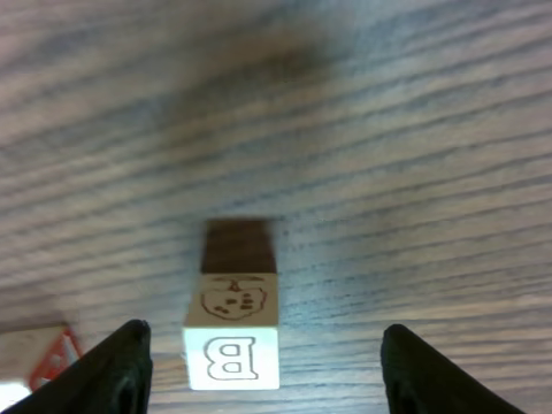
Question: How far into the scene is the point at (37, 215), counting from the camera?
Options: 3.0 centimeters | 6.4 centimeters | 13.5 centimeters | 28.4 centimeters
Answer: 13.5 centimeters

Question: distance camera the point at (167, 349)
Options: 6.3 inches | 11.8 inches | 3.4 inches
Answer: 6.3 inches

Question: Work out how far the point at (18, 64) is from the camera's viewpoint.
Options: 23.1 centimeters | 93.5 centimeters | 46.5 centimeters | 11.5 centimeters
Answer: 11.5 centimeters

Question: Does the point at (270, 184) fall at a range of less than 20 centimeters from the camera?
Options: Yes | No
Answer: Yes

